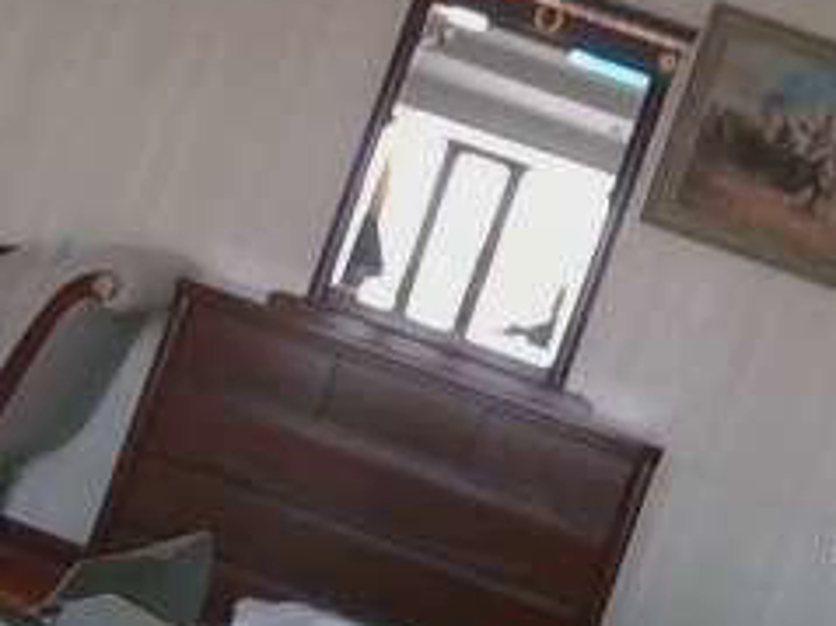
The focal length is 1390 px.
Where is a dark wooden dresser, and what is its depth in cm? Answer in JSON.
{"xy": [383, 477], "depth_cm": 307.6}
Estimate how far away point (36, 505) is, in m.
3.484
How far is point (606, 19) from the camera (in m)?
3.482
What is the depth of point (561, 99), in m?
3.510
